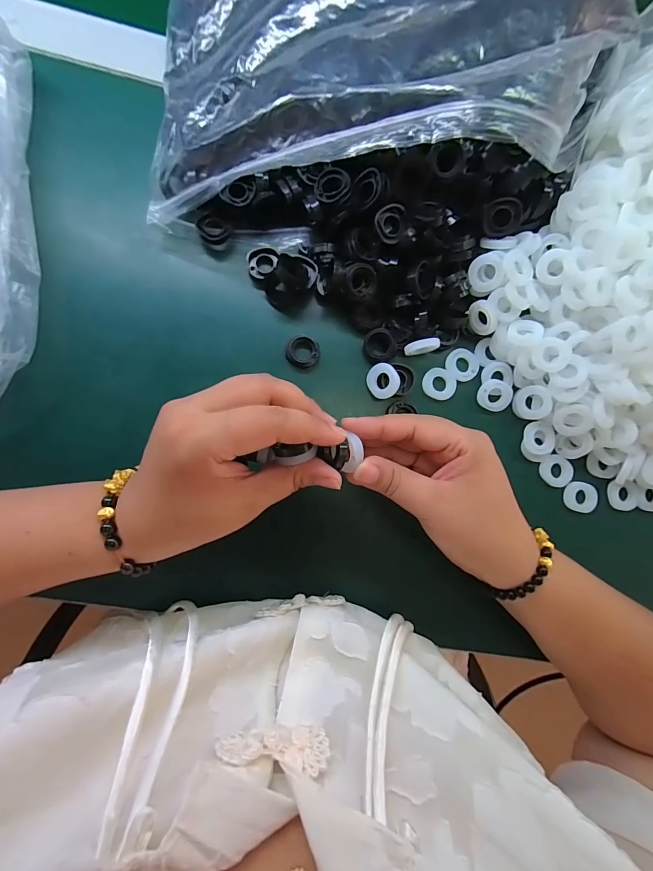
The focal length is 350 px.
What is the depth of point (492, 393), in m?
0.285
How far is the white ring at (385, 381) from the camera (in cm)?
27.5
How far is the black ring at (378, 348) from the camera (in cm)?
28.0
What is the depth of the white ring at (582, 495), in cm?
29.5
